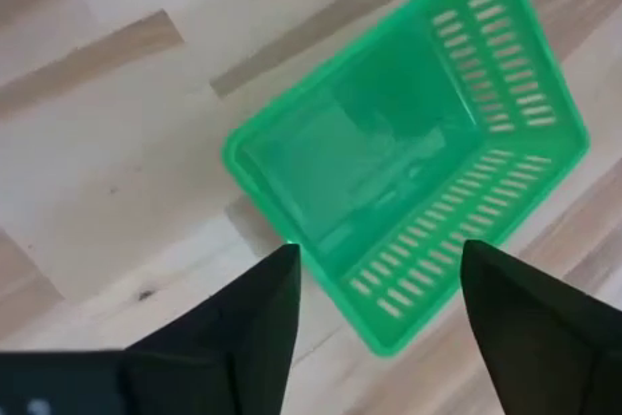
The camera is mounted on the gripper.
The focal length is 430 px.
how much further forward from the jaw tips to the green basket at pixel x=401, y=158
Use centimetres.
14.5 cm
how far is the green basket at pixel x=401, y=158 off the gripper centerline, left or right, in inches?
1.0 in right
